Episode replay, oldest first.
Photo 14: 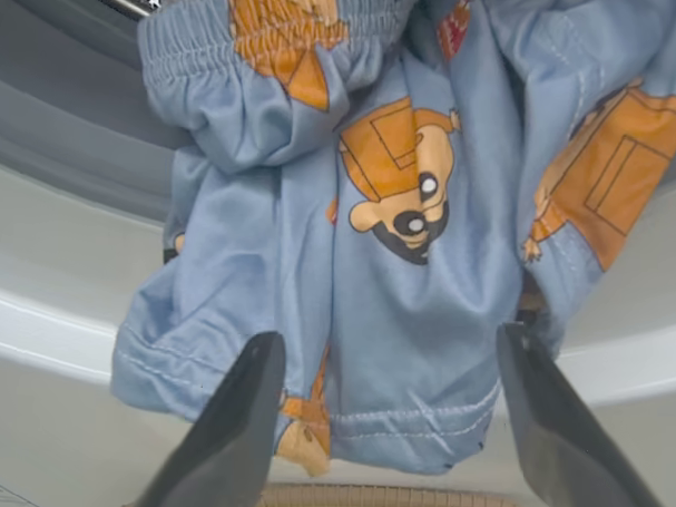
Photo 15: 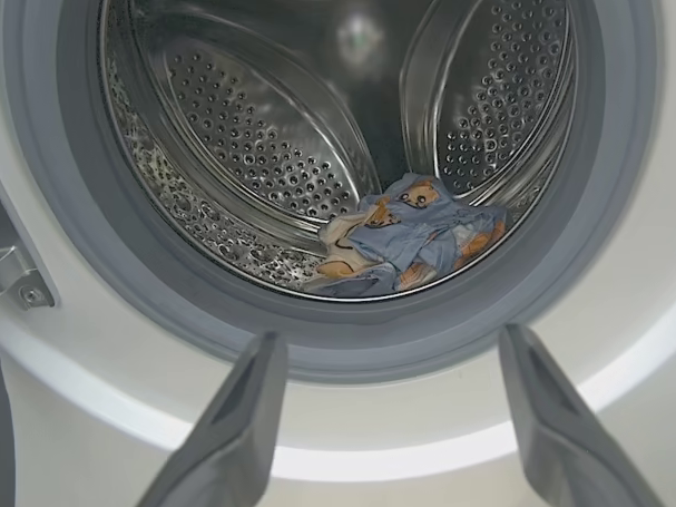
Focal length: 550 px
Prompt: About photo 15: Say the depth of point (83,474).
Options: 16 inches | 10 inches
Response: 16 inches

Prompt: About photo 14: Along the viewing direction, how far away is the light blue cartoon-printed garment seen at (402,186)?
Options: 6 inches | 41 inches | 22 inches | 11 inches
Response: 6 inches

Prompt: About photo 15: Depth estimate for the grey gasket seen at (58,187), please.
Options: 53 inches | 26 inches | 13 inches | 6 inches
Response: 13 inches

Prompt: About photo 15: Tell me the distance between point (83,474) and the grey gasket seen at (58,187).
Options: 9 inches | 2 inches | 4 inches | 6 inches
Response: 9 inches

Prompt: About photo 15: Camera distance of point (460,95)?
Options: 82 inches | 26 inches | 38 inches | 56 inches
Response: 26 inches

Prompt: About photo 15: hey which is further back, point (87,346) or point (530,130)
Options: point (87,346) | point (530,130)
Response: point (530,130)

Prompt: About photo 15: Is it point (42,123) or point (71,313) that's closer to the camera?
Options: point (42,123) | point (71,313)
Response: point (42,123)

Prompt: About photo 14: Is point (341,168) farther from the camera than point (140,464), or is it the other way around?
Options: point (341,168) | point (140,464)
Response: point (140,464)

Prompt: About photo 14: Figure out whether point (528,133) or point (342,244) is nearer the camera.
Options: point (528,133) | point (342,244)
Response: point (528,133)

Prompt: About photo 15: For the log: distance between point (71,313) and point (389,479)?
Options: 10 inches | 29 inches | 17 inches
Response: 10 inches

